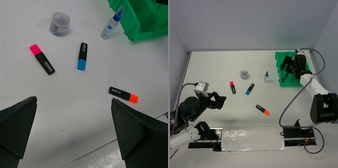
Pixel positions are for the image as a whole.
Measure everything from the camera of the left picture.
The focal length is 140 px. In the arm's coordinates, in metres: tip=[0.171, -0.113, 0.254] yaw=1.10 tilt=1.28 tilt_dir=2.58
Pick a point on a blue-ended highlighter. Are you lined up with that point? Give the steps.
Blue-ended highlighter: at (82, 56)
Spot straight below the gripper: (49, 124)
Error right in the image ≈ 0.087 m
Error up in the image ≈ 0.221 m
Image right, in the arm's axes = (cos(yaw), sin(yaw)) = (cos(1.10), sin(1.10)) = (0.454, 0.891)
Image up, in the arm's axes = (-sin(yaw), cos(yaw)) = (-0.891, 0.454)
Move = error right × image right + error up × image up = 0.087 × (0.454, 0.891) + 0.221 × (-0.891, 0.454) = (-0.157, 0.178) m
New position = tip + move = (0.171, -0.113) + (-0.157, 0.178) = (0.014, 0.065) m
Distance to move = √((-0.157)² + 0.178²) = 0.237 m
Lined up (within 0.02 m)? 0.237 ≥ 0.02, so no
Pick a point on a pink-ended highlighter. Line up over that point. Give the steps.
Pink-ended highlighter: at (42, 59)
Spot straight below the gripper: (49, 124)
Error right in the image ≈ -0.039 m
Error up in the image ≈ 0.185 m
Image right, in the arm's axes = (cos(yaw), sin(yaw)) = (cos(1.10), sin(1.10)) = (0.454, 0.891)
Image up, in the arm's axes = (-sin(yaw), cos(yaw)) = (-0.891, 0.454)
Move = error right × image right + error up × image up = -0.039 × (0.454, 0.891) + 0.185 × (-0.891, 0.454) = (-0.183, 0.049) m
New position = tip + move = (0.171, -0.113) + (-0.183, 0.049) = (-0.012, -0.064) m
Distance to move = √((-0.183)² + 0.049²) = 0.189 m
Lined up to begin with (within 0.02 m)? 0.189 ≥ 0.02, so no
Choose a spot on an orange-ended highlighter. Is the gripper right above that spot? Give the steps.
Orange-ended highlighter: at (123, 94)
Spot straight below the gripper: (49, 124)
Error right in the image ≈ 0.229 m
Error up in the image ≈ 0.102 m
Image right, in the arm's axes = (cos(yaw), sin(yaw)) = (cos(1.10), sin(1.10)) = (0.454, 0.891)
Image up, in the arm's axes = (-sin(yaw), cos(yaw)) = (-0.891, 0.454)
Move = error right × image right + error up × image up = 0.229 × (0.454, 0.891) + 0.102 × (-0.891, 0.454) = (0.013, 0.250) m
New position = tip + move = (0.171, -0.113) + (0.013, 0.250) = (0.184, 0.137) m
Distance to move = √(0.013² + 0.250²) = 0.250 m
Lined up (within 0.02 m)? 0.250 ≥ 0.02, so no
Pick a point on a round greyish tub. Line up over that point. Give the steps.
Round greyish tub: at (60, 23)
Spot straight below the gripper: (49, 124)
Error right in the image ≈ 0.001 m
Error up in the image ≈ 0.300 m
Image right, in the arm's axes = (cos(yaw), sin(yaw)) = (cos(1.10), sin(1.10)) = (0.454, 0.891)
Image up, in the arm's axes = (-sin(yaw), cos(yaw)) = (-0.891, 0.454)
Move = error right × image right + error up × image up = 0.001 × (0.454, 0.891) + 0.300 × (-0.891, 0.454) = (-0.267, 0.137) m
New position = tip + move = (0.171, -0.113) + (-0.267, 0.137) = (-0.096, 0.024) m
Distance to move = √((-0.267)² + 0.137²) = 0.300 m
Lined up to begin with (within 0.02 m)? 0.300 ≥ 0.02, so no
